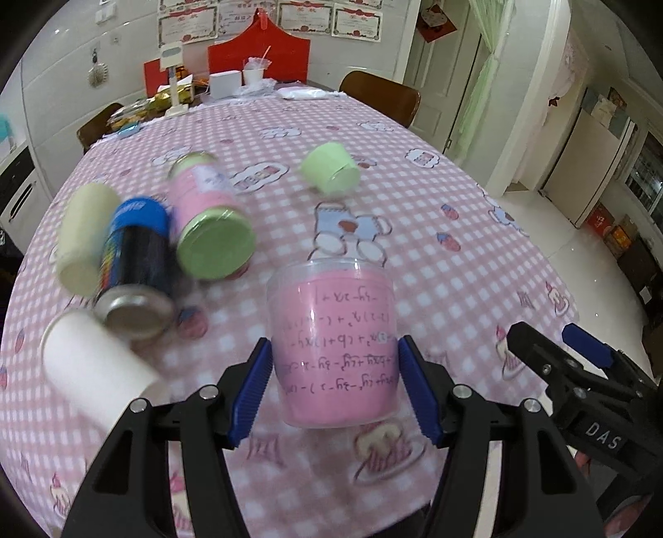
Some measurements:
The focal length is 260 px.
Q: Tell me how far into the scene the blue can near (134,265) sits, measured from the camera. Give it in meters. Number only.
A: 0.134
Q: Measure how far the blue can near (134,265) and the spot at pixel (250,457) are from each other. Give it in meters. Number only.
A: 0.149
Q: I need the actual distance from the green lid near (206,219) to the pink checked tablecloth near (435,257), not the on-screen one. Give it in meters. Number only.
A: 0.221
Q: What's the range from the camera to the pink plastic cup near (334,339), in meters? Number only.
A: 0.097
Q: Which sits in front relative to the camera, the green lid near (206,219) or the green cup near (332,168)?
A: green lid
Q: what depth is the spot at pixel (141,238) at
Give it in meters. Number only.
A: 0.151
